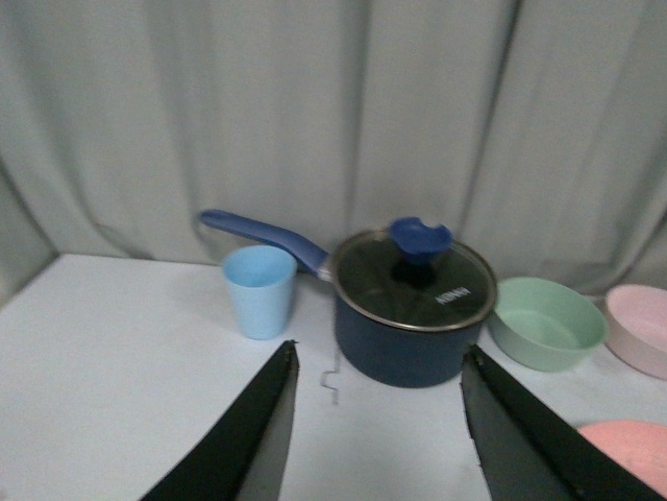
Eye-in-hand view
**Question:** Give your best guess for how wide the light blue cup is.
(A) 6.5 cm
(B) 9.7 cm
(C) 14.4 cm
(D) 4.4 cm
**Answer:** A

